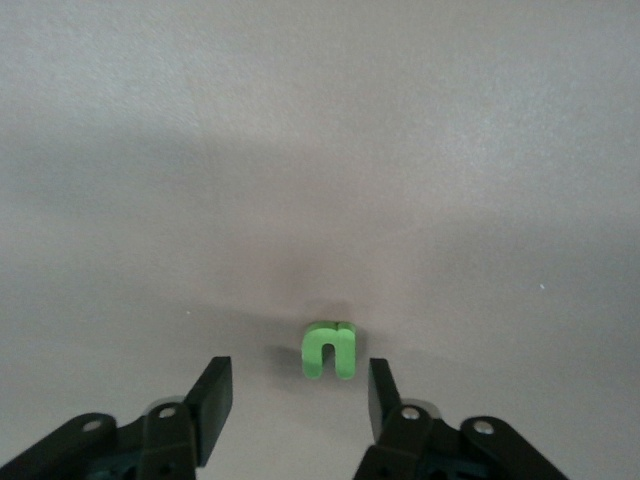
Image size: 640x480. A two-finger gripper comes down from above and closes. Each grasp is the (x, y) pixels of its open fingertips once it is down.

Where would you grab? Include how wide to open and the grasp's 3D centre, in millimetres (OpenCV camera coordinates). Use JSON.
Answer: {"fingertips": [[278, 346], [381, 346]], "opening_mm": 46, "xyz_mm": [3, 46, 173]}

